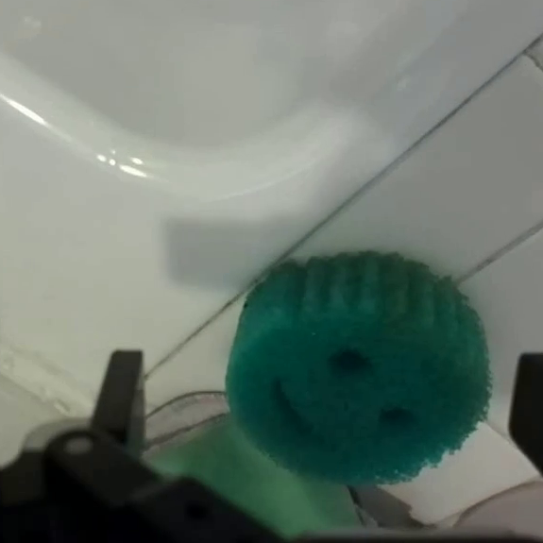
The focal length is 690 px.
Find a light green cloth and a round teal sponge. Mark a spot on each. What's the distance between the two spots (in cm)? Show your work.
Light green cloth: at (297, 504), depth: about 31.3 cm
Round teal sponge: at (356, 381), depth: about 25.0 cm
Offset across the image: about 6.5 cm
Depth offset = 31.3 - 25.0 = 6.3 cm
Straight-line distance = sqrt(offset across the image^2 + depth offset^2) = sqrt(6.5^2 + 6.3^2) = 9.1 cm
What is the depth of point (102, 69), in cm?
24.9
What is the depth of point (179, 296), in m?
0.29
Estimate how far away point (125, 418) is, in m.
0.13
